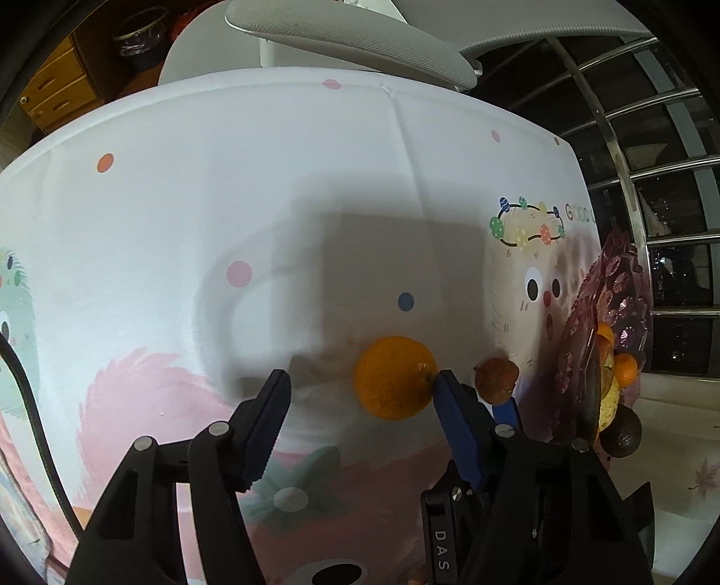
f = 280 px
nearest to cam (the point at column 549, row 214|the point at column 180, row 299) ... the point at column 180, row 299
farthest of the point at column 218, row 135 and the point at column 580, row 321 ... the point at column 580, row 321
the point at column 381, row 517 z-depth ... 0.150 m
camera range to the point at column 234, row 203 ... 0.121 m
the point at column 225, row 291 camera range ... 0.121 m
